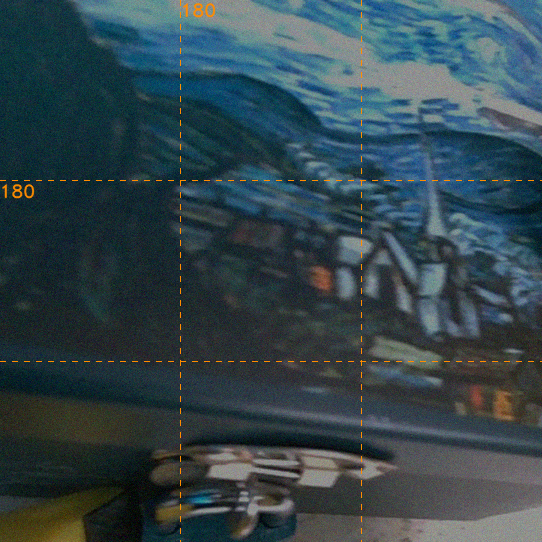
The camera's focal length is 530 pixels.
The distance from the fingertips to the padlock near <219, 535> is 0.025 metres.
